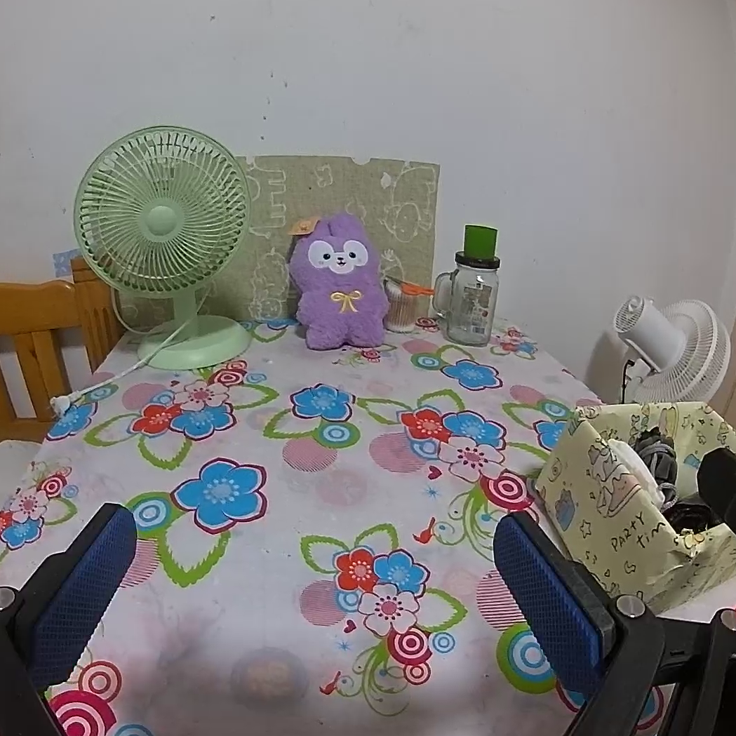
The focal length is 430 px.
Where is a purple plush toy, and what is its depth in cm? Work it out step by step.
Pixel: (333, 266)
Edges: (299, 289), (379, 276)
Apparent size = √((379 - 299)² + (289 - 276)²) = 81 px
Actual size ≈ 12.3 cm
Distance = focal length · actual size / apparent size = 430 · 12.3 / 81 = 65.3 cm
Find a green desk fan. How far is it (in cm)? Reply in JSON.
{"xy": [161, 205], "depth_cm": 43.6}
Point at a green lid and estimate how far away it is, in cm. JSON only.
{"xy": [477, 237], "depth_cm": 59.2}
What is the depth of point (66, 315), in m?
0.66
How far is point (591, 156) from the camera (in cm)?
64.6
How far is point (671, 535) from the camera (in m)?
0.17
